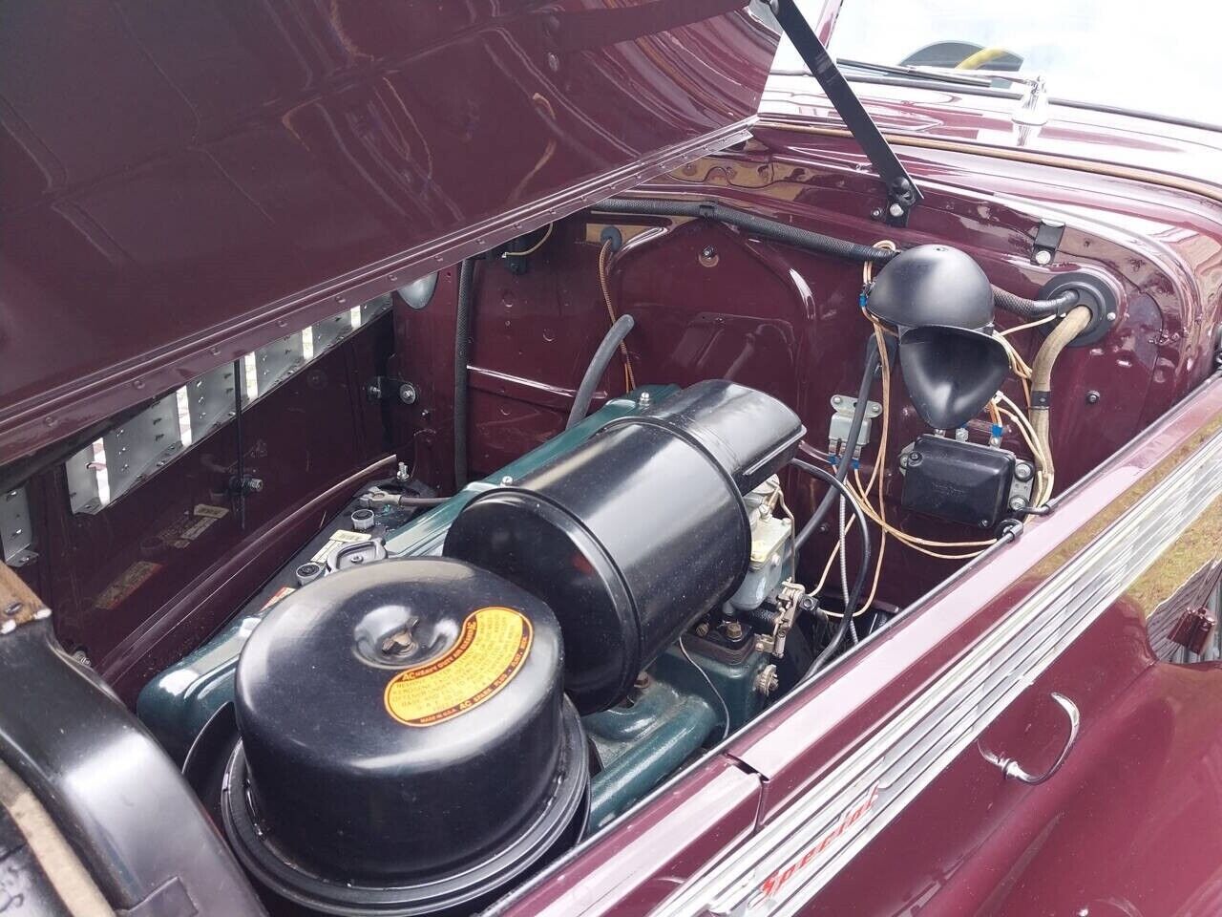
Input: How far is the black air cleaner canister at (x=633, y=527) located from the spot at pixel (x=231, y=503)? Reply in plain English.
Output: I'd say 0.80 m.
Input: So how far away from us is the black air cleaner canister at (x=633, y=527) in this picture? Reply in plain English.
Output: Maybe 1.35 m.
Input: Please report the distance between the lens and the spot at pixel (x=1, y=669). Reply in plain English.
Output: I'd estimate 1.02 m.
